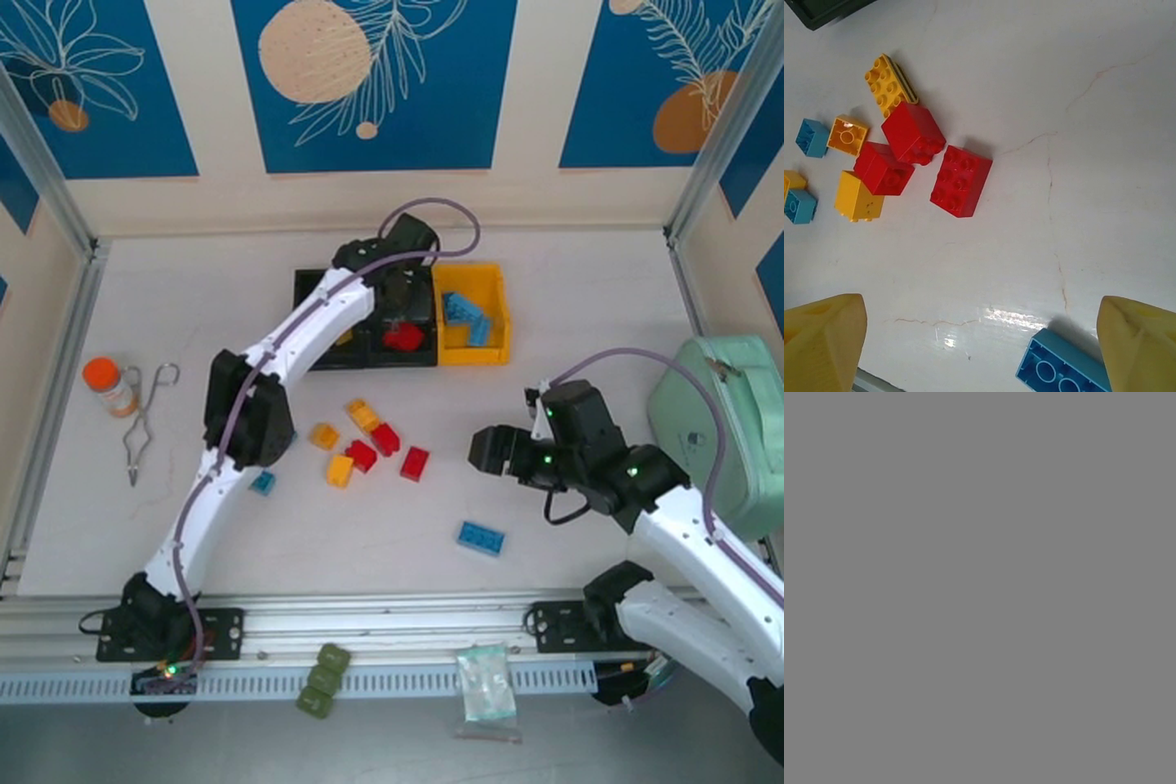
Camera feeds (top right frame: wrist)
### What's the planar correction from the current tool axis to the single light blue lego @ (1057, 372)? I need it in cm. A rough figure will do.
Right by 5 centimeters, then down by 11 centimeters

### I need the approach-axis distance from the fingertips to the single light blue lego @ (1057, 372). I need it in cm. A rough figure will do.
About 6 centimeters

